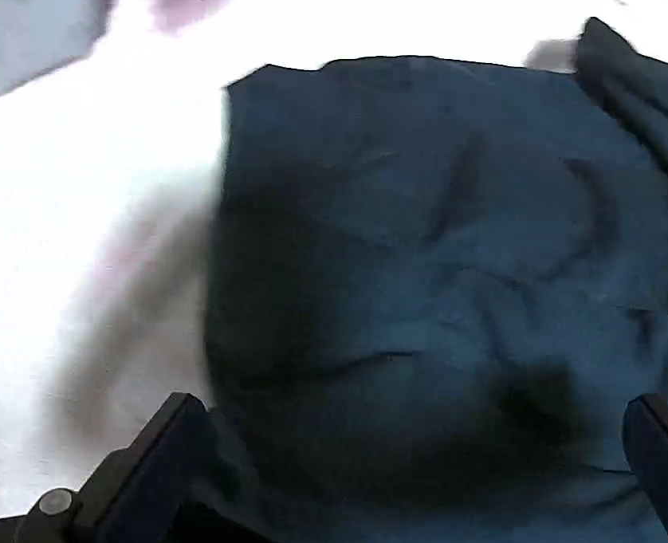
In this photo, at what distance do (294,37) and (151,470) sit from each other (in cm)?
27.3

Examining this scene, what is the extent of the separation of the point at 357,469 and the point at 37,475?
0.125 meters

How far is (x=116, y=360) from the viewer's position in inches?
6.75

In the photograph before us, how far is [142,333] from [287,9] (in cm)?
23.0

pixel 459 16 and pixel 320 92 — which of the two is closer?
pixel 320 92

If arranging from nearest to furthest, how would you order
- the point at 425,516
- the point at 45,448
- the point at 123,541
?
the point at 123,541 → the point at 425,516 → the point at 45,448

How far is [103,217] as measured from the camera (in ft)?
0.686

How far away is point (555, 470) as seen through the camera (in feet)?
0.399

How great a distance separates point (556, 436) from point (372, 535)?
60mm

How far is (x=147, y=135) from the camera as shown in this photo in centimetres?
23.9

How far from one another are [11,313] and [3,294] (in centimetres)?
1.4

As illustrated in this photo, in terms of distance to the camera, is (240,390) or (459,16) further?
(459,16)

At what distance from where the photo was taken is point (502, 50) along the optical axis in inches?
10.73

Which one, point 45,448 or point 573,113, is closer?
point 45,448

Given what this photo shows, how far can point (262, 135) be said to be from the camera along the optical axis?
176 mm

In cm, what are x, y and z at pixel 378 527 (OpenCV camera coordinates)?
(1.0, 6.8, 11.7)

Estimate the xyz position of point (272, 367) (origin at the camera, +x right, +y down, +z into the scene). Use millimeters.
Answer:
(-18, 28, 141)

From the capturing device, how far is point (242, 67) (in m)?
0.270

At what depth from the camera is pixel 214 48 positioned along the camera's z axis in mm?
281

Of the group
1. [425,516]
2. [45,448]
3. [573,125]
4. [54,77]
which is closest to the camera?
[425,516]

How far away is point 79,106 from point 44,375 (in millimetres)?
169

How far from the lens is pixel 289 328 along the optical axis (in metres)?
0.142

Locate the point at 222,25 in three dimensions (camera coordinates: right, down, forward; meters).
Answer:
(-0.081, -0.163, 0.296)
